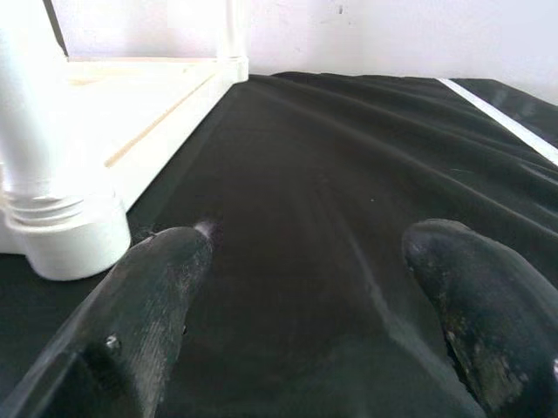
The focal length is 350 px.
From the lens, the table leg located at x=52, y=174 is about 17.3 cm away.
From the lens, point x=265, y=123 is about 43.6 cm away.
From the lens, point x=469, y=70 is about 62.1 cm away.
From the lens, point x=434, y=298 is about 8.5 cm away.
From the lens, point x=527, y=144 is about 38.8 cm away.
From the lens, point x=394, y=210 is about 26.1 cm away.
Point x=501, y=129 sits 42.8 cm from the camera.
